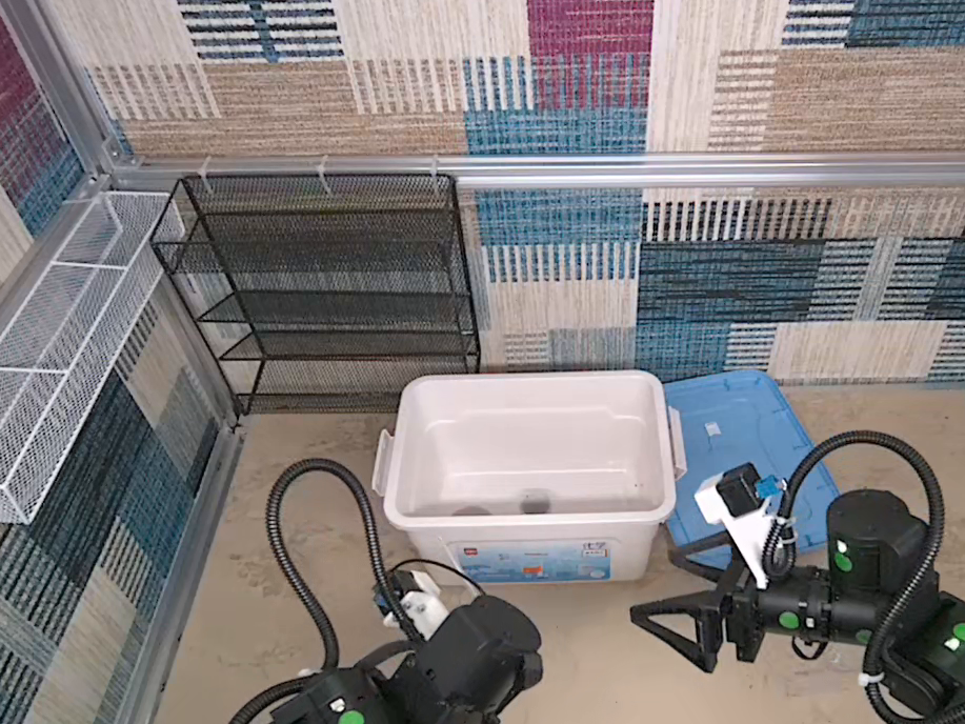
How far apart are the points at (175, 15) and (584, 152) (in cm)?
45.9
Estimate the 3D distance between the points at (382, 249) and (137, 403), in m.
0.372
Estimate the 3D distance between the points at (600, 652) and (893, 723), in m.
0.453
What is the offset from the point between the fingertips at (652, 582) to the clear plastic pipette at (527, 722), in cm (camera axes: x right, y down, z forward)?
-12.4, 18.6, 20.2
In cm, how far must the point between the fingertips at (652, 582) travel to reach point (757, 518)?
12.7
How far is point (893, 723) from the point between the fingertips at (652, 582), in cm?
22.9
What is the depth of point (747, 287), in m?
1.152
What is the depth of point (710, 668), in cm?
63.0
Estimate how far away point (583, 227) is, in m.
1.064
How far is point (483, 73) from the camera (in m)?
0.895
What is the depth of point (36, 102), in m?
0.857
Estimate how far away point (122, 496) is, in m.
0.989
